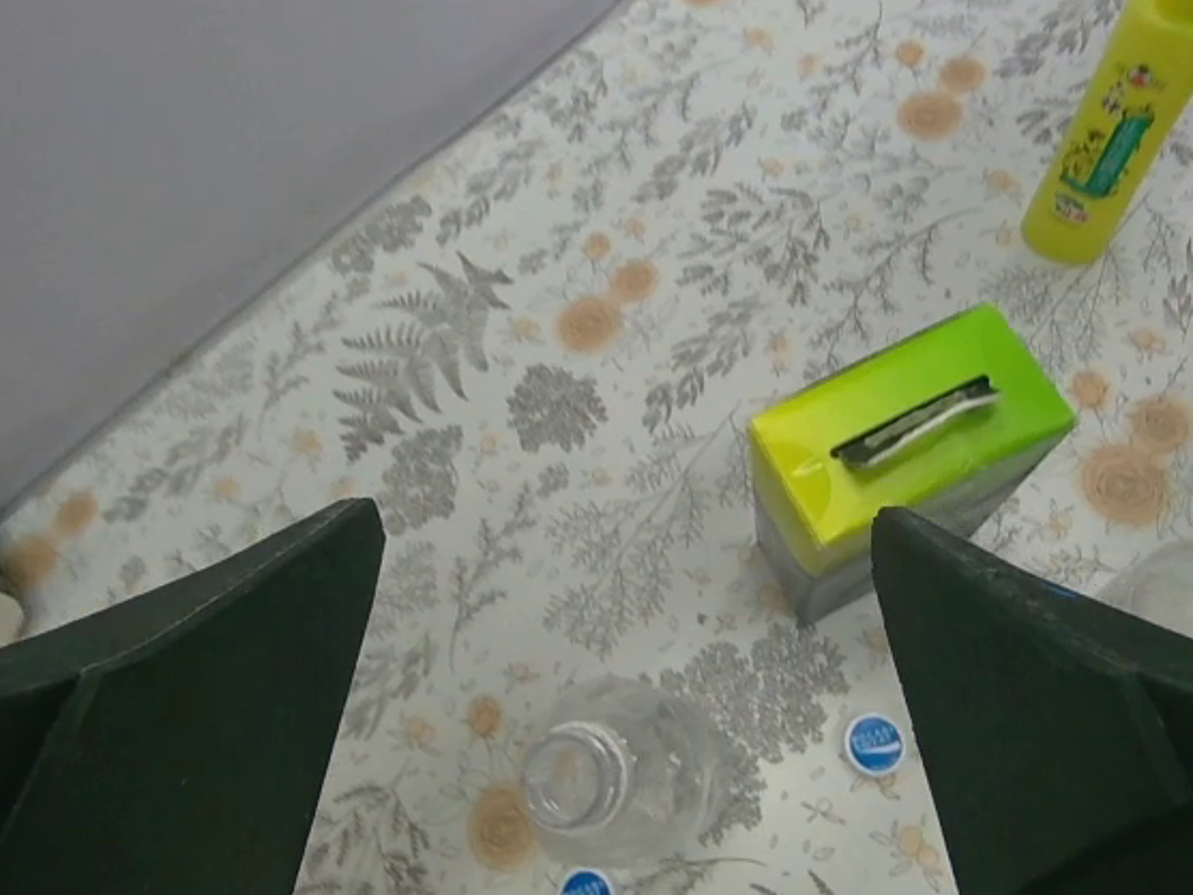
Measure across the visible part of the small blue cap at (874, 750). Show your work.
Physical size ≈ 2.7 cm
Edge pixels: (874, 715), (874, 775)
Apparent size = 775 - 715 = 60 px
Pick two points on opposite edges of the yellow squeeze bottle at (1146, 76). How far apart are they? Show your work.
Physical size ≈ 4.1 cm
Edge pixels: (1106, 53), (1186, 100)
Apparent size = √((1186 - 1106)² + (100 - 53)²) = 93 px
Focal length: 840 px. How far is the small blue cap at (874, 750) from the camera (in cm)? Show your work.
Depth = focal length × physical size / apparent size = 840 × 2.7 / 60 = 37.8 cm
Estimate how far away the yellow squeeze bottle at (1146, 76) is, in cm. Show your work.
Depth = focal length × physical size / apparent size = 840 × 4.1 / 93 = 37.0 cm
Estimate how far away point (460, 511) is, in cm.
49.6
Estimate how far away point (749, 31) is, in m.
0.601
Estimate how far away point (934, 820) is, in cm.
39.6
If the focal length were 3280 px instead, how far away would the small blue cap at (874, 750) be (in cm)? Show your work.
Depth = focal length × physical size / apparent size = 3280 × 2.7 / 60 = 147.6 cm
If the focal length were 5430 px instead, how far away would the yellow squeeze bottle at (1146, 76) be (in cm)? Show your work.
Depth = focal length × physical size / apparent size = 5430 × 4.1 / 93 = 239.4 cm
